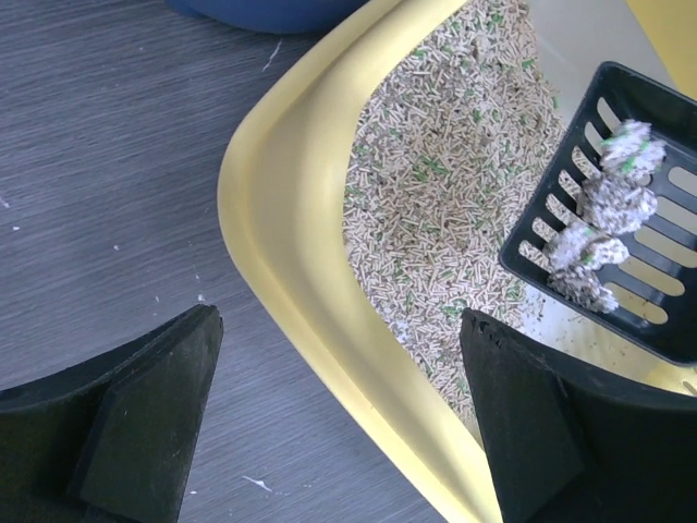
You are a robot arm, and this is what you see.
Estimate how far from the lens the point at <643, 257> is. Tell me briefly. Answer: In camera coordinates, the point at <643, 257> has a depth of 18.9 centimetres.
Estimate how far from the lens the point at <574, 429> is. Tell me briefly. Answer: In camera coordinates, the point at <574, 429> has a depth of 7.5 centimetres.
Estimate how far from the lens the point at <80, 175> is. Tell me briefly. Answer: In camera coordinates, the point at <80, 175> has a depth of 25.8 centimetres.
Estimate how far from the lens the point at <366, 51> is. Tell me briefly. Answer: In camera coordinates, the point at <366, 51> has a depth of 15.6 centimetres.
